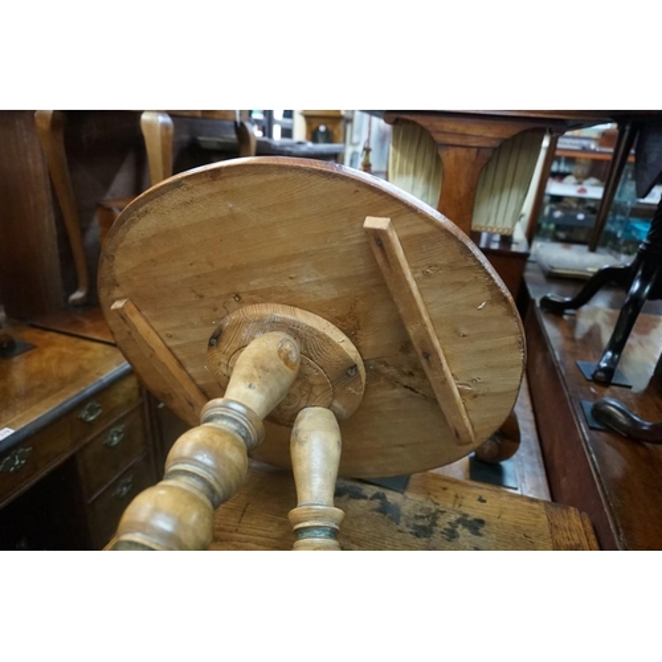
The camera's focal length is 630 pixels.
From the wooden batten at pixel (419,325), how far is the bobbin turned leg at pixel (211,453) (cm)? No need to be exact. 21
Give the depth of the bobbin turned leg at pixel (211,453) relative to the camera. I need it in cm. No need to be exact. 48
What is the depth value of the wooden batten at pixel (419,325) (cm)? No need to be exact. 55
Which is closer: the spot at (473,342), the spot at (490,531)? spot at (473,342)
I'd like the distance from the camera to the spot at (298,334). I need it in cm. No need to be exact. 59
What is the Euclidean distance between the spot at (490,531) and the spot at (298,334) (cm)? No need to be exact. 36
